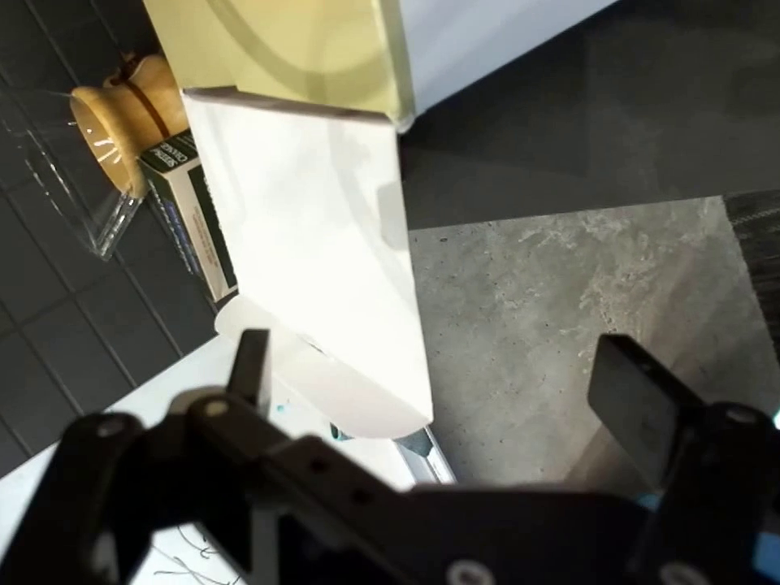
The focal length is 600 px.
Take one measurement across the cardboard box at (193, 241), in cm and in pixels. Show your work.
Physical span ≈ 10.3 cm
Endpoints: (163, 141), (210, 298)
Apparent span = sqrt((210 - 163)^2 + (298 - 141)^2) = 164 px
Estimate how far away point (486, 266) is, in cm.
91.4
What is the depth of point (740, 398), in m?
1.231
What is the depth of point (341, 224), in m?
0.219
